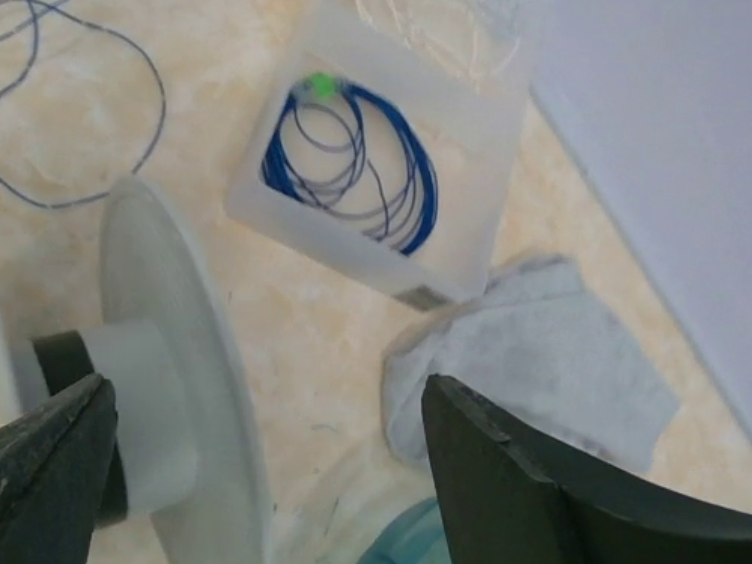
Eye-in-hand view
Input: Check whether the grey towel @ (536, 345) sits less than 0.7 m away from the jaw tips.
Output: Yes
Input: How far to the side of the end effector does the small white box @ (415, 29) lie?
Output: Centering the tool tip on the small white box calls for a sideways translation of 0.105 m to the right.
Input: How far ahead of your fingertips is the small white box, counting only the way the gripper faces?
Output: Moving straight along its axis, the tool tip reaches the level of the small white box after 0.417 m.
